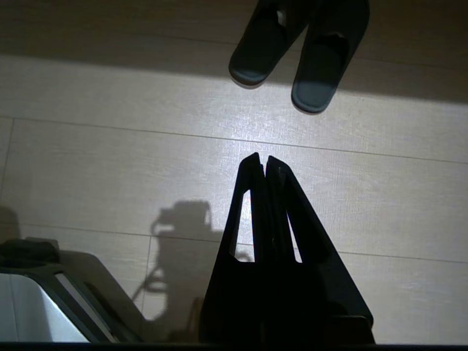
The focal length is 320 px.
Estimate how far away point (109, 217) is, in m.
0.580
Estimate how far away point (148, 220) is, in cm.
58.3
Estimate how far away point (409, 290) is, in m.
0.592
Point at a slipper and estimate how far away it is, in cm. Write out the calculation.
Position in the image: (337, 27)
Edges: (305, 40), (349, 62)
Span in pixels = sqrt((349 - 305)^2 + (62 - 40)^2) = 49 px
True span: about 9.6 cm
Depth = focal length * true span / span in pixels = 320 * 9.6 / 49 = 62.7 cm
